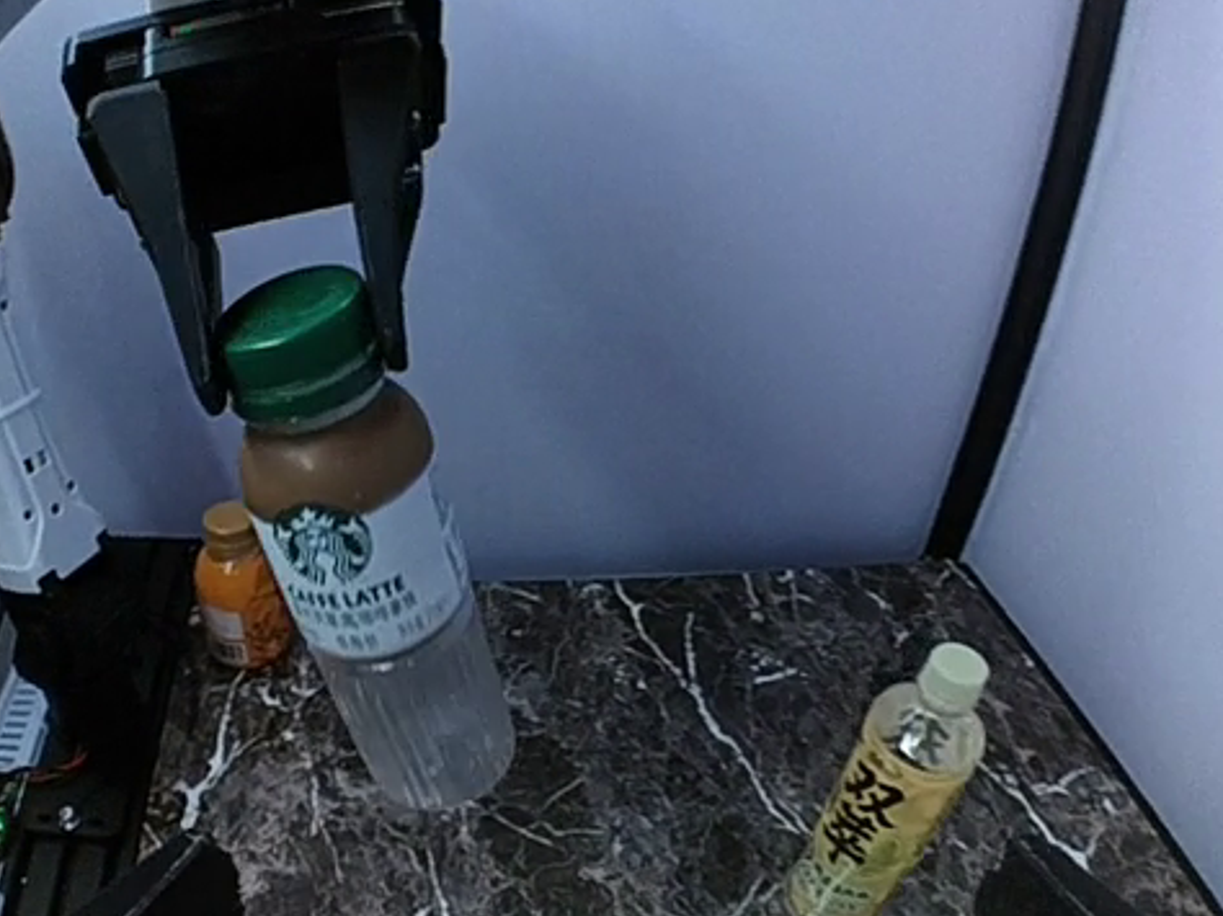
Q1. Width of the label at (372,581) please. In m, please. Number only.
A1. 0.047

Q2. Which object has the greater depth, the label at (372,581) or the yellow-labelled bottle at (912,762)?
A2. yellow-labelled bottle

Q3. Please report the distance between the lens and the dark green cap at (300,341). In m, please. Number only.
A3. 0.181

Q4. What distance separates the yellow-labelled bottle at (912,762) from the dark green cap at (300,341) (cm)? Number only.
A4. 33.4

